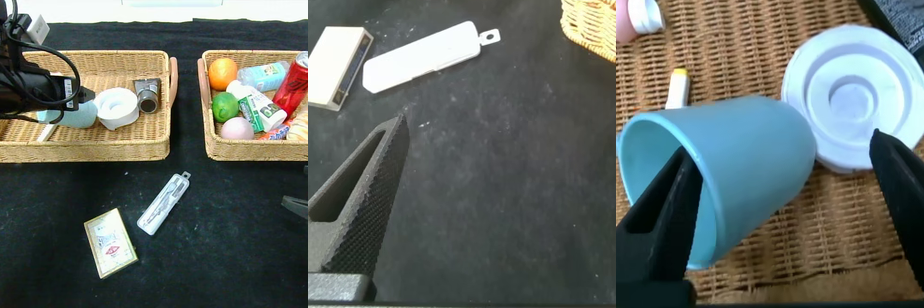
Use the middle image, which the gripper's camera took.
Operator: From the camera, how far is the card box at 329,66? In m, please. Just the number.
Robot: 0.331
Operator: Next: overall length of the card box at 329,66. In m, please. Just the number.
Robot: 0.099
